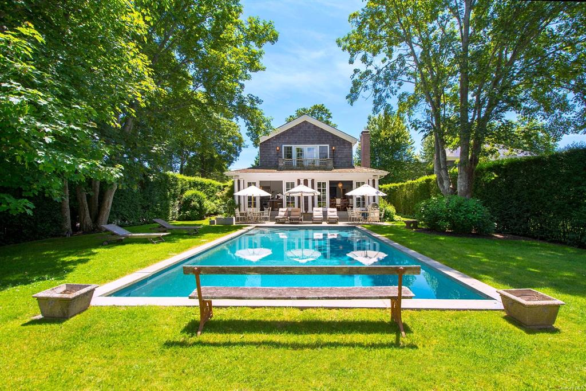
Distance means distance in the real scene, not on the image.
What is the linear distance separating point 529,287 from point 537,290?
0.11 metres

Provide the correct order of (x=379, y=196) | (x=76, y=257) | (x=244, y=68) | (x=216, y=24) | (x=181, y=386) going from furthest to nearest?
(x=379, y=196) → (x=244, y=68) → (x=216, y=24) → (x=76, y=257) → (x=181, y=386)

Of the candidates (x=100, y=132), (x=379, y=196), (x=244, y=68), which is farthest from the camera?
(x=379, y=196)

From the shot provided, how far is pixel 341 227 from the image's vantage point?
15680 millimetres

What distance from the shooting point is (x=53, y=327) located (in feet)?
11.7

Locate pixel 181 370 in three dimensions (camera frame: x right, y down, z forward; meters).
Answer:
(-1.18, 1.84, 2.69)

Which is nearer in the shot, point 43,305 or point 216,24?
point 43,305

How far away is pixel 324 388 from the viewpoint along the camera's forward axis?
2395 mm

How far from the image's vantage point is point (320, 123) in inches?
906

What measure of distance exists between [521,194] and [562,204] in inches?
60.6

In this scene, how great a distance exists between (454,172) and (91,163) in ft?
53.6

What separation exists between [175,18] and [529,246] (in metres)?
18.0

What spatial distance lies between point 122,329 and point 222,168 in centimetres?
4329

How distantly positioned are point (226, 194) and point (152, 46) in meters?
12.8

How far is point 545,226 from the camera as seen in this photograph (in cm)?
968

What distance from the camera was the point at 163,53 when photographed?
13320mm

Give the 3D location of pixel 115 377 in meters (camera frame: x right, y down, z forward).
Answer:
(-1.79, 1.83, 2.58)

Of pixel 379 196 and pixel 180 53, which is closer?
pixel 180 53

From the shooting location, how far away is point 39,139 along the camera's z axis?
596 centimetres

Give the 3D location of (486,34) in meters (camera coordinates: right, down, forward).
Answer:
(8.40, -6.96, 11.10)

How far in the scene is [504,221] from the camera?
11.4m

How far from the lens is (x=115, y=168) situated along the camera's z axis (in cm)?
801

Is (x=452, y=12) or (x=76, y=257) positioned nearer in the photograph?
(x=76, y=257)
